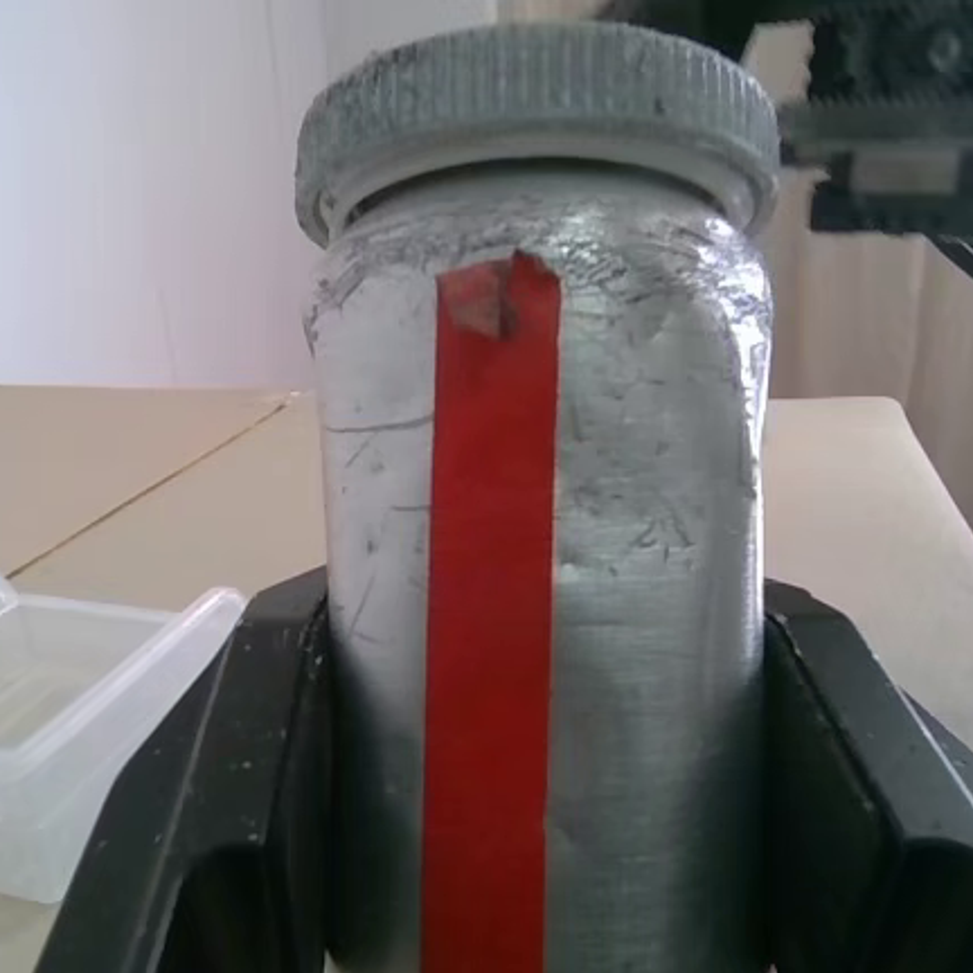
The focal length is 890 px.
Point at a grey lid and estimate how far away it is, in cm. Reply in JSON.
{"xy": [597, 91], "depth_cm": 6.4}
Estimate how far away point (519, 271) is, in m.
0.064
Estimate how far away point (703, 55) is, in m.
0.067
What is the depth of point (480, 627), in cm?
6.3
